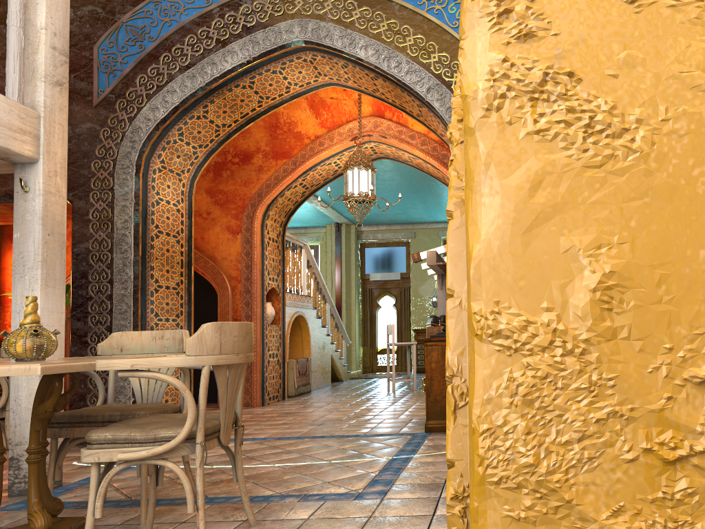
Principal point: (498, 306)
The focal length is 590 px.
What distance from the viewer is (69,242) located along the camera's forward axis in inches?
386

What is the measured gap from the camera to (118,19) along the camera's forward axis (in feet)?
21.8

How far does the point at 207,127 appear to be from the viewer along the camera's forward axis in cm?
718

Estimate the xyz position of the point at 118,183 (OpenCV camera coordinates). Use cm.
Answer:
(-415, -135, 644)

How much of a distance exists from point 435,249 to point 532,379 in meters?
10.4

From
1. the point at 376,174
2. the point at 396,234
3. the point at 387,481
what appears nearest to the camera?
the point at 387,481

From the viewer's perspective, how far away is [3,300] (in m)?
9.78

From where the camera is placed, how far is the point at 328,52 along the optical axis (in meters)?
6.64

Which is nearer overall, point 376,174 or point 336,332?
point 376,174

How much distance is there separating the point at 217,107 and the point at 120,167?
4.16 feet

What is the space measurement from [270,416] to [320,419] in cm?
103

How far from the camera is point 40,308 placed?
4.36 m

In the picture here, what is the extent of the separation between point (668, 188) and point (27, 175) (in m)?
5.35

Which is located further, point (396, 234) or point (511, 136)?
point (396, 234)

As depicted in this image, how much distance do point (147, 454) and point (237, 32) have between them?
18.3 ft

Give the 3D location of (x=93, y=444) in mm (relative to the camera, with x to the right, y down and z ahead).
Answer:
(-1867, 647, 2749)

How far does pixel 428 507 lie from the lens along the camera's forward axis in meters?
3.64

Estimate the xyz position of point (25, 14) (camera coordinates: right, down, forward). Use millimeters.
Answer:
(-3593, -2219, 4453)

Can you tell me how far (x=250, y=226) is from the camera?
31.9 ft

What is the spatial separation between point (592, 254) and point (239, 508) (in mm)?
3827

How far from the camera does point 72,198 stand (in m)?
6.56

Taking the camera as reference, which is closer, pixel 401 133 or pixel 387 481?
pixel 387 481

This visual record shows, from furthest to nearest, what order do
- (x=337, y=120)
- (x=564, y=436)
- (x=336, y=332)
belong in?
(x=336, y=332) > (x=337, y=120) > (x=564, y=436)
